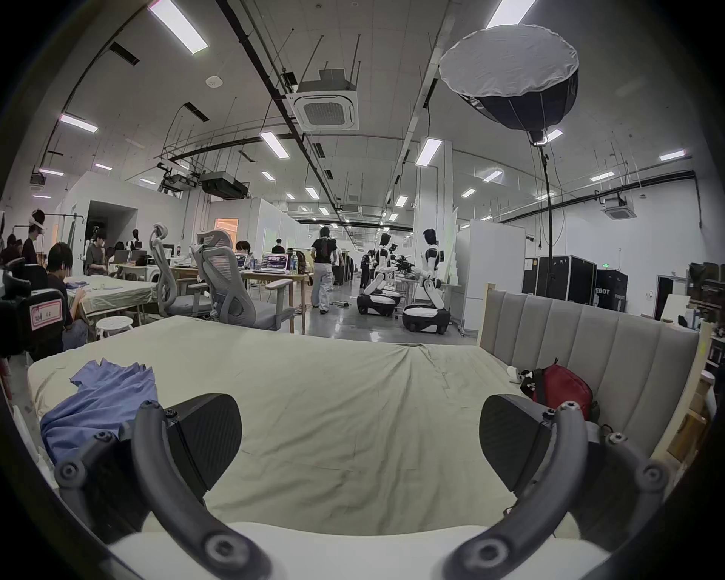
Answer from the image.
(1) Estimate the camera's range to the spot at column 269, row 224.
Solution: 693cm
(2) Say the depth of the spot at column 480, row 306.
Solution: 299cm
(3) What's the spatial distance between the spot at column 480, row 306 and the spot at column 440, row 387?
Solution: 277cm
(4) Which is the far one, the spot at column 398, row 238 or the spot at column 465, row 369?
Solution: The spot at column 398, row 238
